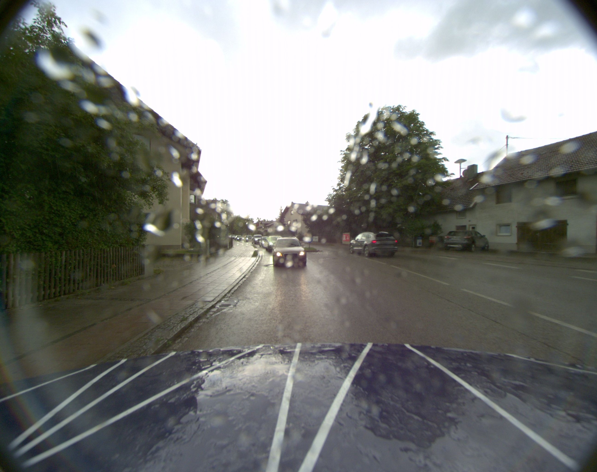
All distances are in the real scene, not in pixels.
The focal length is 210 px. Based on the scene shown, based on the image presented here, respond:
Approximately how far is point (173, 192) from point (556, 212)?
2752 cm

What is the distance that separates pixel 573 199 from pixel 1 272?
25.2 metres

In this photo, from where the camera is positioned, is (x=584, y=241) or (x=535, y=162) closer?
(x=584, y=241)

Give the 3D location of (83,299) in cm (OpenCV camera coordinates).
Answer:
(-518, 146, 502)

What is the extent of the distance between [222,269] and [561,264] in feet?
52.4

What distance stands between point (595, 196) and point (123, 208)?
80.5 ft

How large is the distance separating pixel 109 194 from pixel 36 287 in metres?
3.05

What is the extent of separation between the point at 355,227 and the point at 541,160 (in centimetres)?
1657

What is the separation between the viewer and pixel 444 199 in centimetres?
2270

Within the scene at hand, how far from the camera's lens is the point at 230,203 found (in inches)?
2485

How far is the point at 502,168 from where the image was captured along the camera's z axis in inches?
743

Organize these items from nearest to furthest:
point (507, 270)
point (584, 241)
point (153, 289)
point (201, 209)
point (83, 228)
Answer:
point (83, 228), point (153, 289), point (507, 270), point (584, 241), point (201, 209)

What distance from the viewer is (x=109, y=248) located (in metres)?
5.94

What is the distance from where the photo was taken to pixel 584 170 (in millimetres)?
12789

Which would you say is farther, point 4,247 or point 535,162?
point 535,162

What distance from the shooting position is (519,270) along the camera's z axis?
833 centimetres

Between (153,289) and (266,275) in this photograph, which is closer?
(153,289)

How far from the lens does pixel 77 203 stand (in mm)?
4973

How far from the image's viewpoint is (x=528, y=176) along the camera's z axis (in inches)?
604

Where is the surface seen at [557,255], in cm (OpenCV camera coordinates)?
(1648, 111, 1337)

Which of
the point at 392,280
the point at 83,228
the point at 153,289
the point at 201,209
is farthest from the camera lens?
the point at 201,209

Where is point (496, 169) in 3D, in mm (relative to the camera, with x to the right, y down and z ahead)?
(18086, -6298, 19213)

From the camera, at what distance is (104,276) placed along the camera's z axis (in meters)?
5.68
